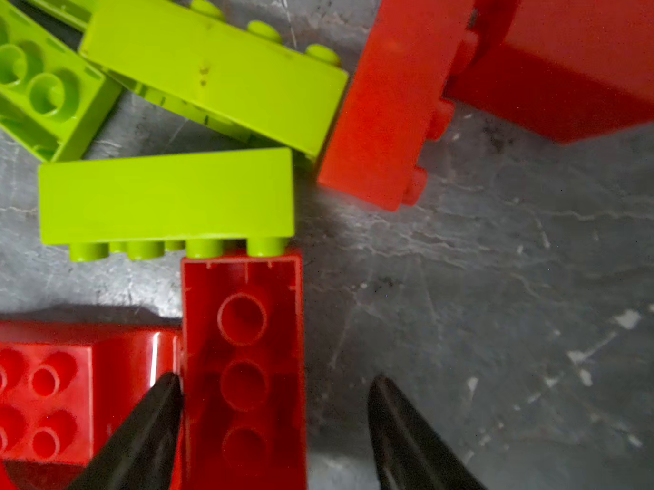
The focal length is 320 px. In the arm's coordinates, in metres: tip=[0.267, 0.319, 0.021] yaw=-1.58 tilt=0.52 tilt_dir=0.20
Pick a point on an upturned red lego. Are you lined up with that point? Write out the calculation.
Upturned red lego: pixel (241, 315)
Spot straight below the gripper: (276, 388)
Offset right in the picture ~ -0.008 m
Offset up in the picture ~ 0.023 m
Picture right, in the arm's axes = (cos(yaw), sin(yaw)) = (cos(-1.58), sin(-1.58)) = (-0.009, -1.000)
Picture up, in the arm's axes = (-sin(yaw), cos(yaw)) = (1.000, -0.009)
Move = offset right * picture right + offset up * picture up = -0.008 * (-0.009, -1.000) + 0.023 * (1.000, -0.009) = (0.023, 0.008) m
New position = tip + move = (0.267, 0.319) + (0.023, 0.008) = (0.290, 0.327) m
Distance to move = sqrt(0.023**2 + 0.008**2) = 0.024 m
Lined up (within 0.02 m)? 0.024 >= 0.02, so no
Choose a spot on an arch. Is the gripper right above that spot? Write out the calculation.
Arch: pixel (27, 389)
Spot straight below the gripper: (276, 388)
Offset right in the picture ~ -0.073 m
Offset up in the picture ~ 0.000 m
Picture right, in the arm's axes = (cos(yaw), sin(yaw)) = (cos(-1.58), sin(-1.58)) = (-0.009, -1.000)
Picture up, in the arm's axes = (-sin(yaw), cos(yaw)) = (1.000, -0.009)
Move = offset right * picture right + offset up * picture up = -0.073 * (-0.009, -1.000) + 0.000 * (1.000, -0.009) = (0.001, 0.073) m
New position = tip + move = (0.267, 0.319) + (0.001, 0.073) = (0.268, 0.392) m
Distance to move = sqrt(0.001**2 + 0.073**2) = 0.073 m
Lined up (within 0.02 m)? 0.073 >= 0.02, so no
